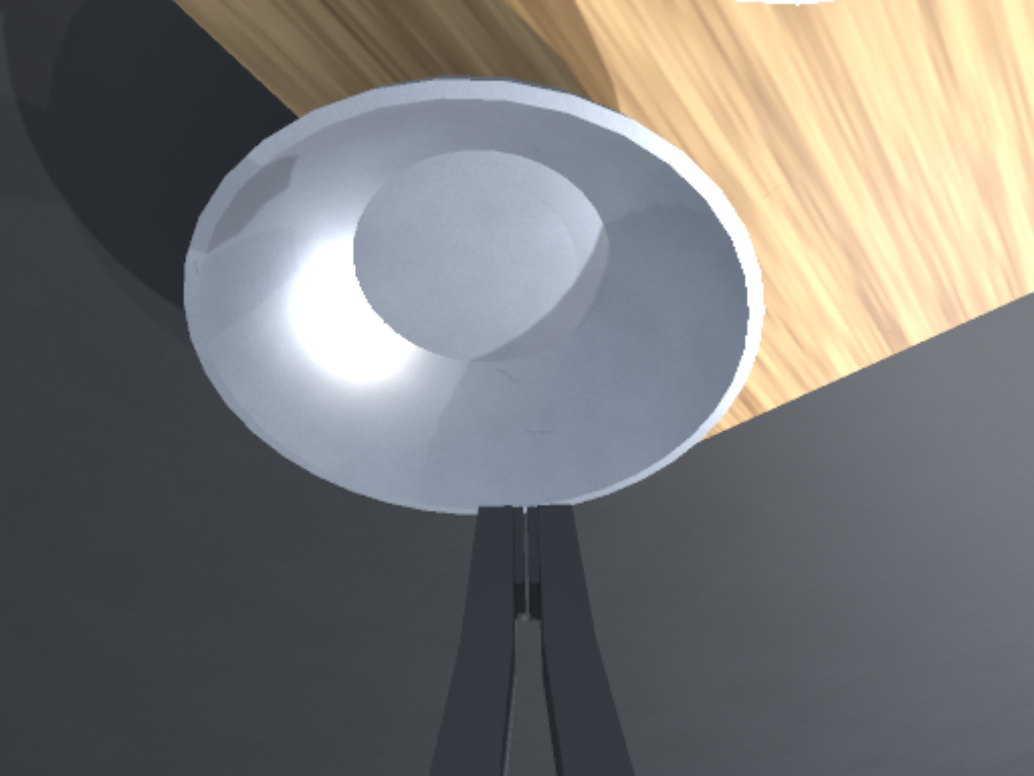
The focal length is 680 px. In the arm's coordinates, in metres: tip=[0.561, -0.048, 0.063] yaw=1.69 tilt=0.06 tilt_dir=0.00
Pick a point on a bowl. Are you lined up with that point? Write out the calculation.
Bowl: at (473, 296)
Spot straight below the gripper: (521, 281)
Error right in the image: about -0.014 m
Error up in the image: about -0.004 m
Image right, in the arm's axes = (cos(yaw), sin(yaw)) = (cos(1.69), sin(1.69)) = (-0.119, 0.993)
Image up, in the arm's axes = (-sin(yaw), cos(yaw)) = (-0.993, -0.119)
Move = error right * image right + error up * image up = -0.014 * (-0.119, 0.993) + (-0.004) * (-0.993, -0.119) = (0.006, -0.013) m
Target = tip + move = (0.561, -0.048) + (0.006, -0.013) = (0.567, -0.061) m
Distance to move = sqrt(0.006^2 + (-0.013)^2) = 0.014 m
Lined up (within 0.02 m)? 0.014 < 0.02, so yes
